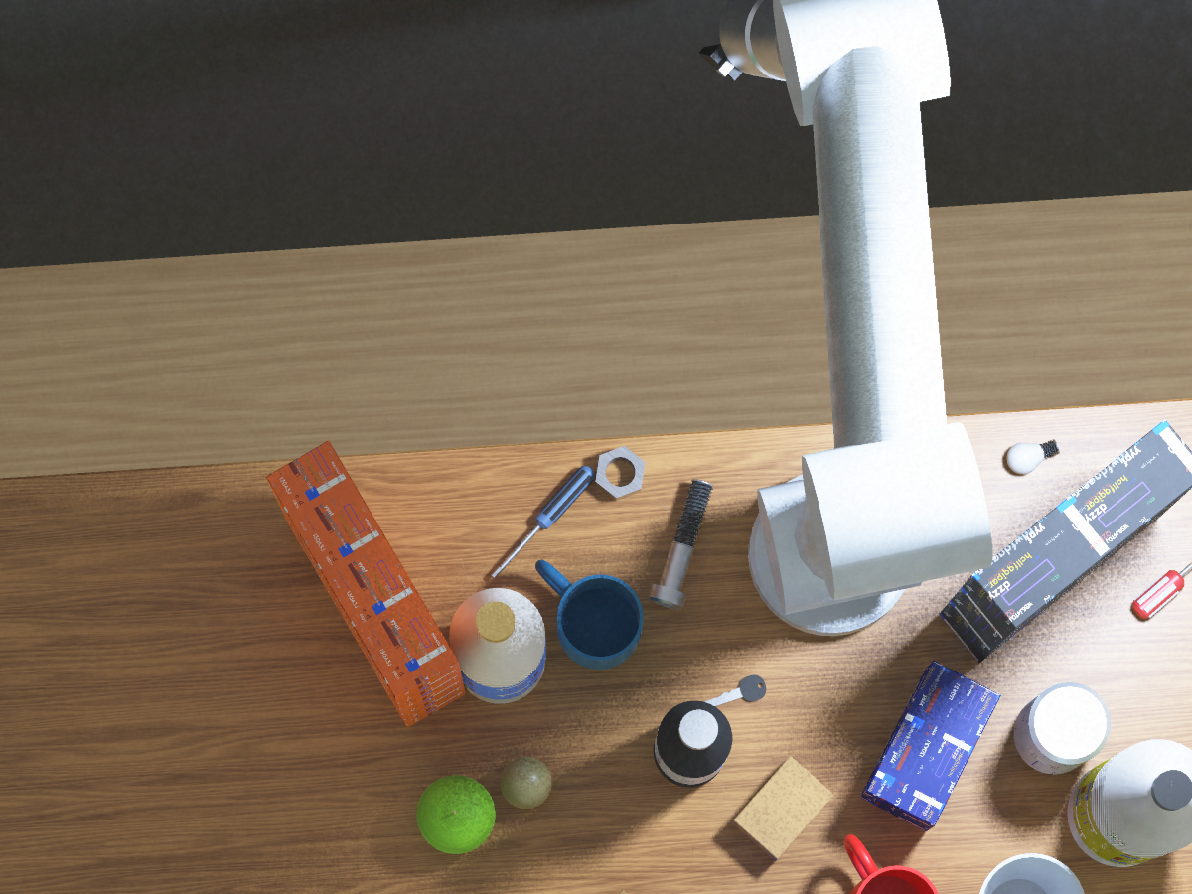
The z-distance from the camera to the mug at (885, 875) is 3.57 m.
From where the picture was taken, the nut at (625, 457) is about 3.61 m away.
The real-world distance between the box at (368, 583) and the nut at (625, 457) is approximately 0.36 m.
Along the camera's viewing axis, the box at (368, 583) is 3.32 m out.
